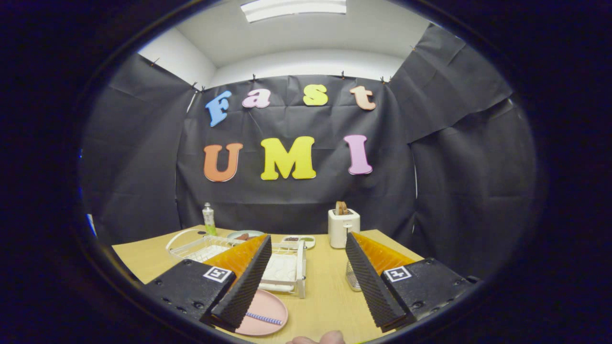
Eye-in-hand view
When you look at this picture and think about how far things are from the camera, which would you say is nearer, the dish rack seen at column 287, row 267 or pixel column 249, row 247?

Pixel column 249, row 247

Which lies at the greater depth: pixel column 373, row 284 or pixel column 395, row 182?

Pixel column 395, row 182

Please determine whether pixel column 424, row 231 is closer to the camera than pixel column 376, row 85. (Y/N)

Y

distance from camera to pixel column 301, row 102 (centimeters)? Roughly is fine.

100 cm

Range to pixel column 334, row 134 (centimeters)? Roughly is fine.

98 cm

How far apart are pixel column 334, row 134 and the dish rack seen at column 287, row 267 in real space, point to point (centimeters)? Roughly is fine.

90 cm

